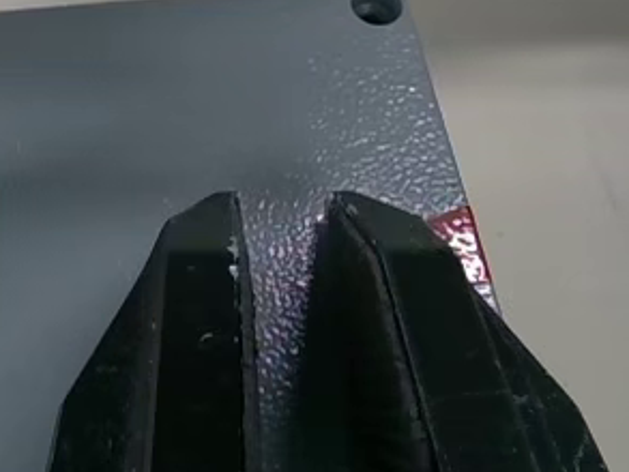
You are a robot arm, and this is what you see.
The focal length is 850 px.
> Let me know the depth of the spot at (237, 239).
About 3.4 inches.
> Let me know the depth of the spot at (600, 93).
About 7.6 inches.
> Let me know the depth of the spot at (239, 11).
About 4.5 inches.
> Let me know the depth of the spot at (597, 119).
About 7.5 inches.
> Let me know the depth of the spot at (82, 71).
About 4.2 inches.
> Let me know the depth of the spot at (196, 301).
About 2.9 inches.
